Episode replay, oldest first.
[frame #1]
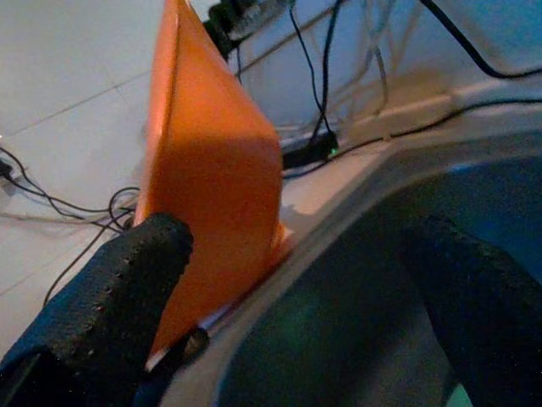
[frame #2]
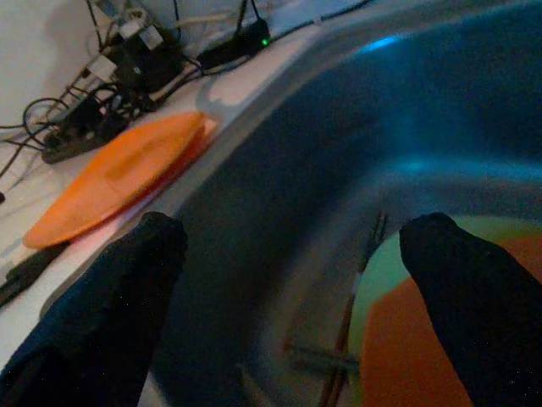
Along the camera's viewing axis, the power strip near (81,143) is 61.1 cm out.
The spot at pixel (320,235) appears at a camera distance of 39.2 cm.
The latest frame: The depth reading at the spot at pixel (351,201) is 40.6 cm.
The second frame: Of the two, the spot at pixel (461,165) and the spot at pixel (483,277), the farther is the spot at pixel (461,165).
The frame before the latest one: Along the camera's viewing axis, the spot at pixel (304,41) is 51.2 cm out.
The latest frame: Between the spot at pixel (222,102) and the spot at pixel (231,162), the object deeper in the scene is the spot at pixel (222,102).
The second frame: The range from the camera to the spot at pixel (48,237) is 36.4 cm.
